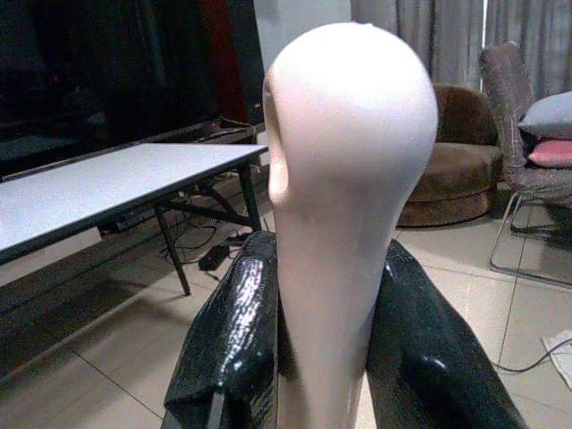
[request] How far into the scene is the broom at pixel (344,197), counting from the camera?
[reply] 0.057 m
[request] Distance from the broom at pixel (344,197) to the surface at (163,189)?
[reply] 0.843 m
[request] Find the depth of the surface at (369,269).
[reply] 0.063 m
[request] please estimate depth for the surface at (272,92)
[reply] 0.064 m
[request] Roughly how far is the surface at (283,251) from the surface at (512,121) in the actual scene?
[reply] 1.425 m
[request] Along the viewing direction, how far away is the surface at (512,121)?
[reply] 1.227 m
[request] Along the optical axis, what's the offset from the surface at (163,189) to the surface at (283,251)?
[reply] -0.778 m
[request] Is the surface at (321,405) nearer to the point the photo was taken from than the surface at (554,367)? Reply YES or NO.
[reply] YES
